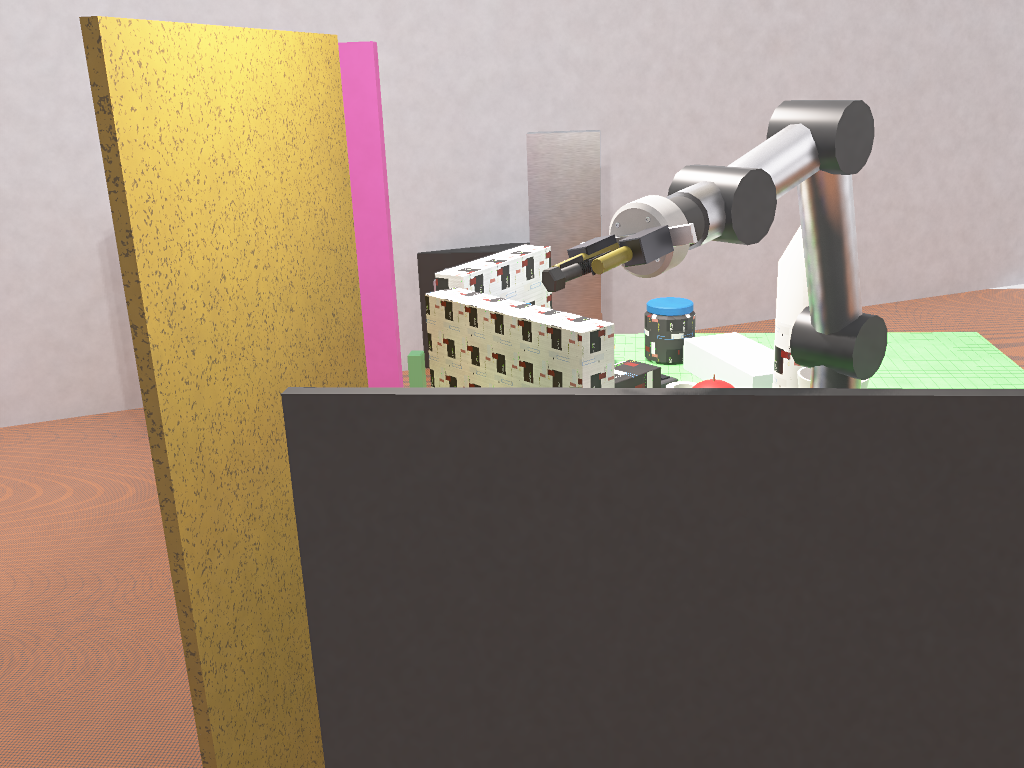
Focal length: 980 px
[INFO] camera proximity the jar seen at (668, 329) vs the spot at (508, 343): the spot at (508, 343)
[INFO] range offset the spot at (801, 264) behind the spot at (865, 314): 0.6 feet
[INFO] straight-line distance the spot at (679, 277) to the spot at (801, 264): 12.2 feet
[INFO] the bolt seen at (564, 274) to the spot at (865, 314) dist: 1.5 feet
[INFO] farther one between the bolt seen at (564, 274) and the spot at (701, 383): the spot at (701, 383)
[INFO] Distance (the spot at (701, 383), the jar seen at (668, 329)): 1.0 feet
[INFO] real distance the spot at (756, 195) to the spot at (508, 343): 1.3 feet
[INFO] less depth (the spot at (679, 277) vs the spot at (864, 354)): the spot at (864, 354)
